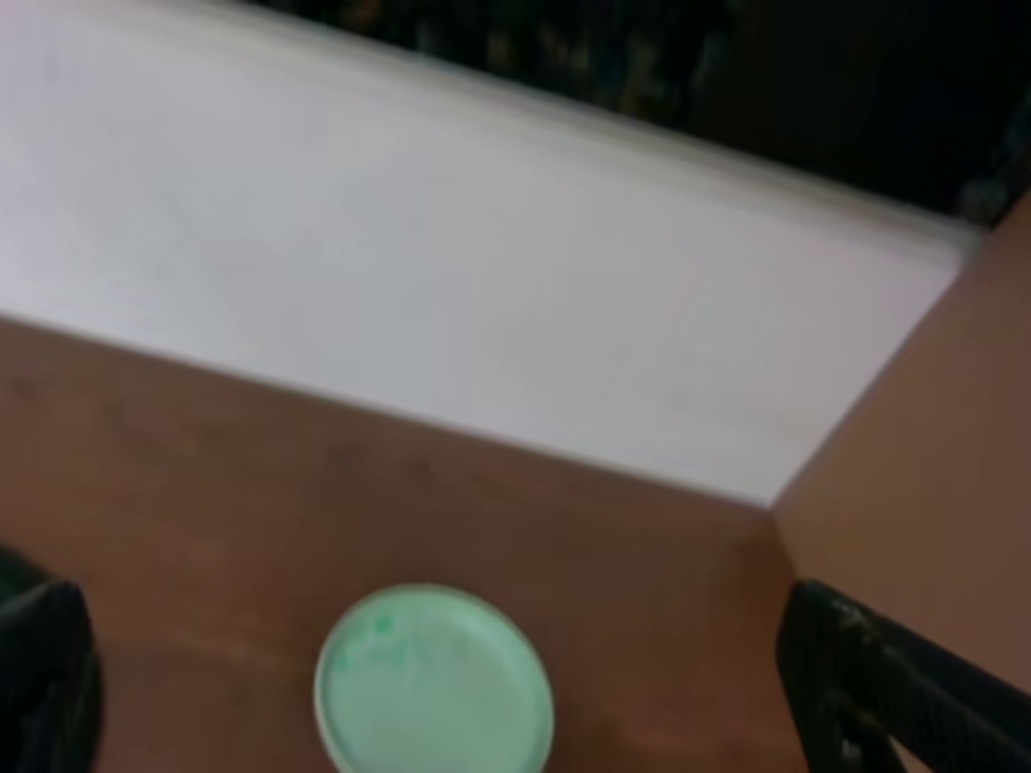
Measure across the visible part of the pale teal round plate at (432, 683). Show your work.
Actual size ≈ 18.9 cm
Opposite edges: (316, 679), (546, 679)
Size in pixels = 546 - 316 = 230 px
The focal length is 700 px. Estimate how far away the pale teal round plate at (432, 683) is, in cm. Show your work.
Distance = focal length × actual size / size in pixels = 700 × 18.9 / 230 = 57.5 cm
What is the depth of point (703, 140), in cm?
65.0
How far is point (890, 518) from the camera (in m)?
0.710
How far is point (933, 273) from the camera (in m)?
0.713
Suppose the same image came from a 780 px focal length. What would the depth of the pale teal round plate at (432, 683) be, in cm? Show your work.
Distance = focal length × actual size / size in pixels = 780 × 18.9 / 230 = 64.1 cm
